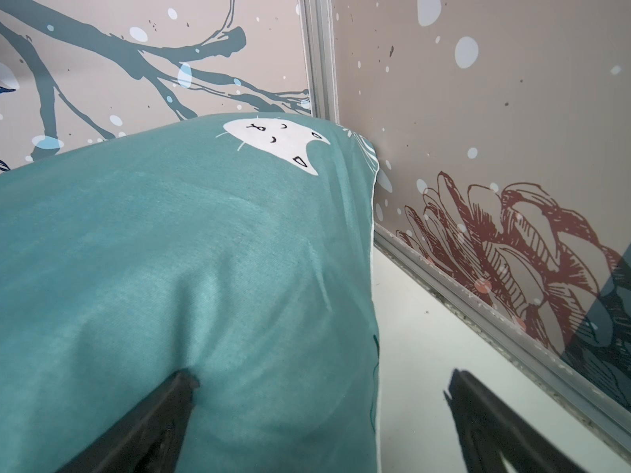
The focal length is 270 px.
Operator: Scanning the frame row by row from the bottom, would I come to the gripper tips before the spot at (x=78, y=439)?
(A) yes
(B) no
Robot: B
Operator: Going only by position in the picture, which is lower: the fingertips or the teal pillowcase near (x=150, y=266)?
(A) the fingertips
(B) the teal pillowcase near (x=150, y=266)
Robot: A
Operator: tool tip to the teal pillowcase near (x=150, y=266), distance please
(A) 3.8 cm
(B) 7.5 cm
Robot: B
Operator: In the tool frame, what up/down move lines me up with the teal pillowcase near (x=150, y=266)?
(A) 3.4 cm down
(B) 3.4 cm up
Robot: B
